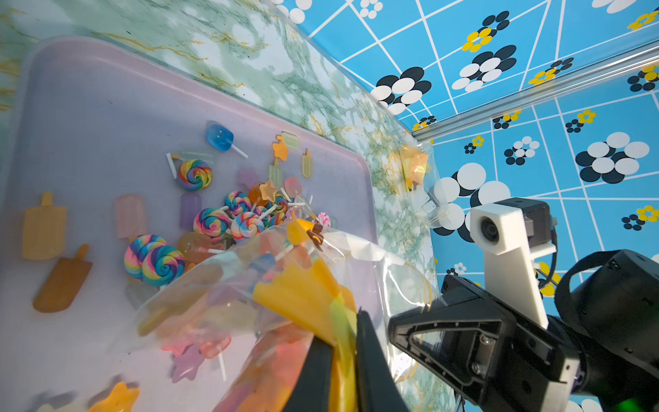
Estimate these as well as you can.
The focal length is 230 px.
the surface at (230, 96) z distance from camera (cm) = 22.9
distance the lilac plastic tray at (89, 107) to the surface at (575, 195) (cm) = 85.7
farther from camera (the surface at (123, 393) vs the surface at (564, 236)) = surface at (564, 236)
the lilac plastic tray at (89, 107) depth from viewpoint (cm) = 15.6
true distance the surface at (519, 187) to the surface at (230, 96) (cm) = 73.5
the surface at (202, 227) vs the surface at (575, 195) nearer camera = surface at (202, 227)
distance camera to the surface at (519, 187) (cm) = 63.9
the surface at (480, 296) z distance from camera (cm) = 18.9
